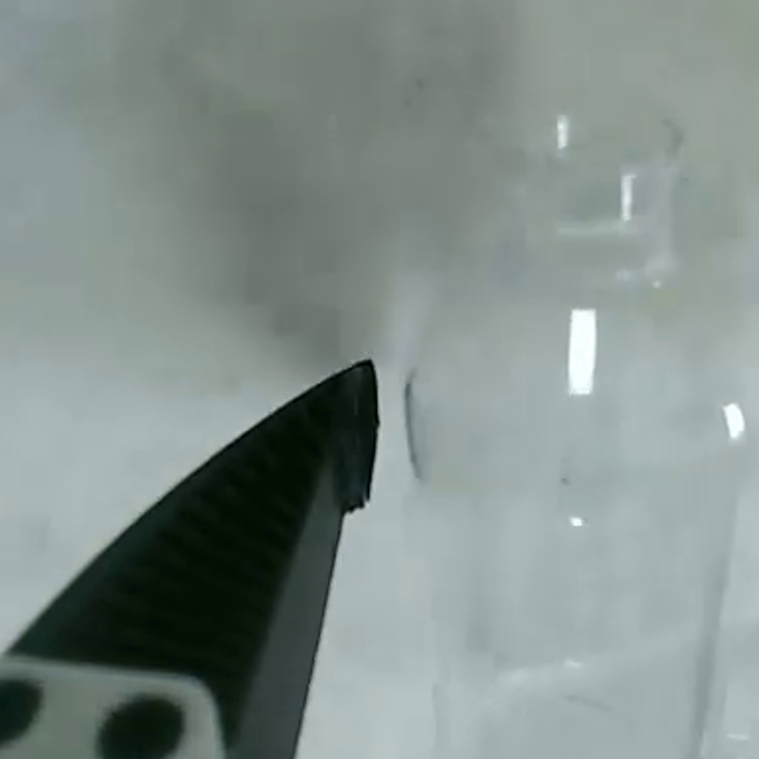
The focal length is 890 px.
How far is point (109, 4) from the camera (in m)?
0.102
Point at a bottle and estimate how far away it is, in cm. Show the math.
Position in the image: (578, 431)
Edge pixels: (410, 444), (744, 444)
Size in the image = 744 − 410 = 334 px
True size ≈ 5.5 cm
Distance = focal length × true size ÷ size in the image = 890 × 5.5 ÷ 334 = 14.7 cm
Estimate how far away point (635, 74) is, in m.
0.113
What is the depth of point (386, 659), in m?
0.159
